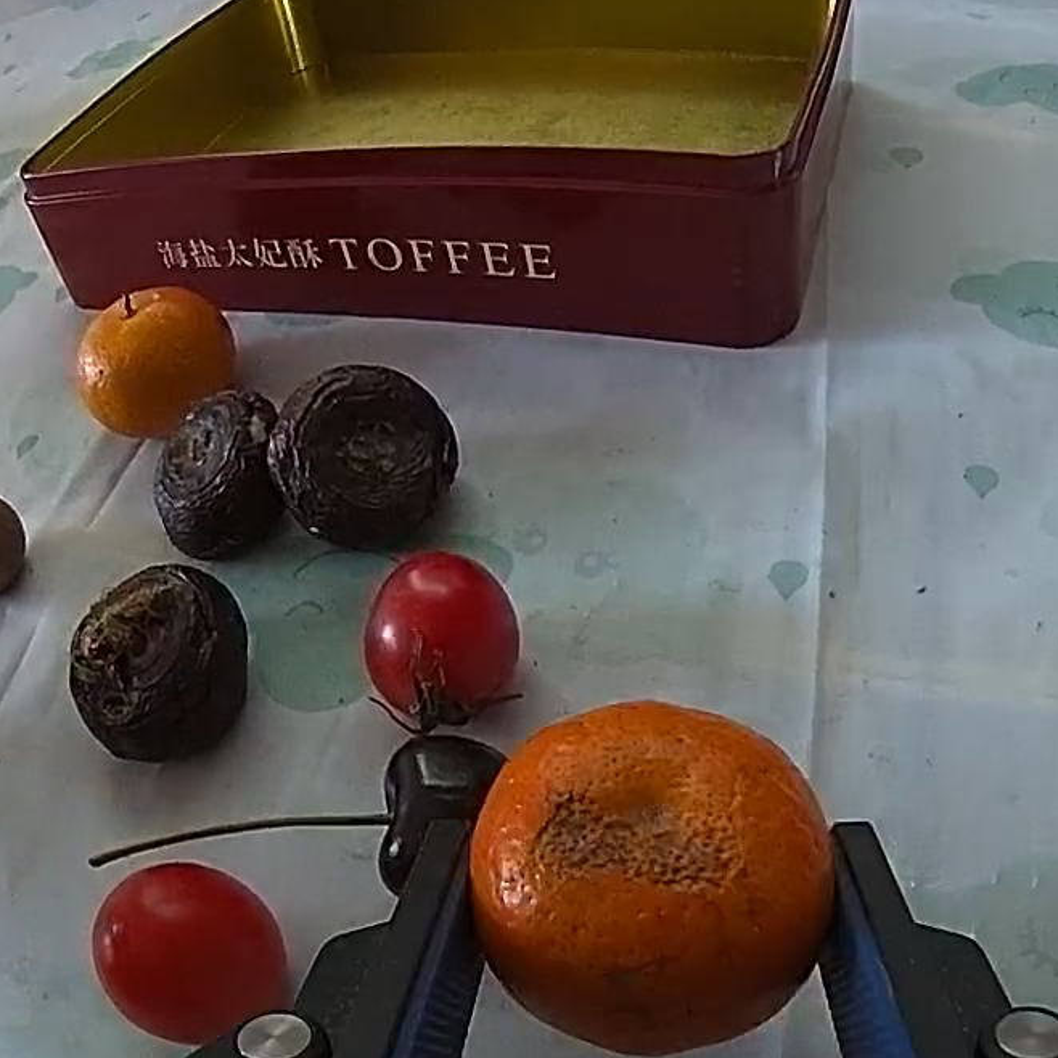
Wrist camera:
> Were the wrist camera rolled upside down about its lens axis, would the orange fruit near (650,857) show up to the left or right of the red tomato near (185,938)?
left
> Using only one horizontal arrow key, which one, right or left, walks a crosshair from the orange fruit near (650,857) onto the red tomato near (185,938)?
left
